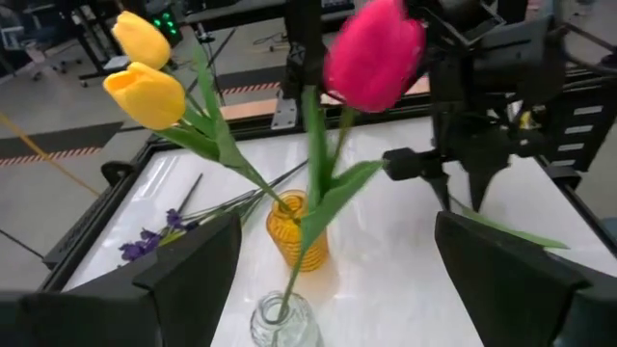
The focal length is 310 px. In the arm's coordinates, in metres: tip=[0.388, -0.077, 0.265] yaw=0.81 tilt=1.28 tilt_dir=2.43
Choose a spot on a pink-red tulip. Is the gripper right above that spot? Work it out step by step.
Pink-red tulip: pixel (375, 56)
Where the gripper would land: below the picture
Error right in the picture ≈ 0.022 m
Error up in the picture ≈ 0.054 m
Picture right, in the arm's axes = (cos(yaw), sin(yaw)) = (cos(0.81), sin(0.81)) = (0.689, 0.724)
Picture up, in the arm's axes = (-sin(yaw), cos(yaw)) = (-0.724, 0.689)
Move = error right × picture right + error up × picture up = 0.022 × (0.689, 0.724) + 0.054 × (-0.724, 0.689) = (-0.024, 0.053) m
Target = tip + move = (0.388, -0.077) + (-0.024, 0.053) = (0.364, -0.024) m
Distance to move = √((-0.024)² + 0.053²) = 0.058 m
Lined up (within 0.02 m)? 0.058 ≥ 0.02, so no
